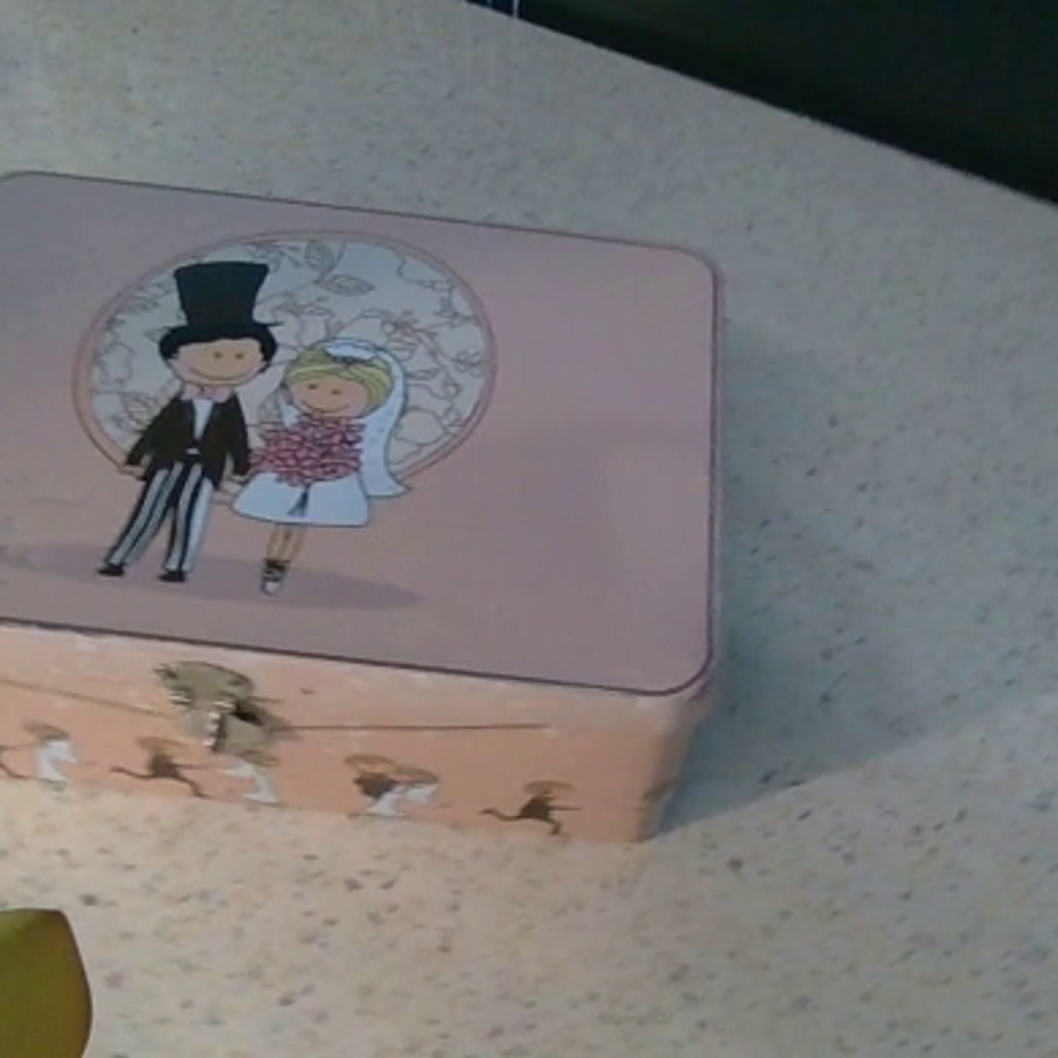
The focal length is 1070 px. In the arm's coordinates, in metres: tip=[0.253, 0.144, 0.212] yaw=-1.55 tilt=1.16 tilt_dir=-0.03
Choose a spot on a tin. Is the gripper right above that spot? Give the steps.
Tin: pixel (403, 450)
Where the gripper would land: below the image
Error right in the image ≈ -0.042 m
Error up in the image ≈ 0.176 m
Image right, in the arm's axes = (cos(yaw), sin(yaw)) = (cos(-1.55), sin(-1.55)) = (0.021, -1.000)
Image up, in the arm's axes = (-sin(yaw), cos(yaw)) = (1.000, 0.021)
Move = error right × image right + error up × image up = -0.042 × (0.021, -1.000) + 0.176 × (1.000, 0.021) = (0.175, 0.046) m
Goal = tip + move = (0.253, 0.144) + (0.175, 0.046) = (0.428, 0.190) m
Length of the move = √(0.175² + 0.046²) = 0.181 m
Lined up (within 0.02 m)? 0.181 ≥ 0.02, so no
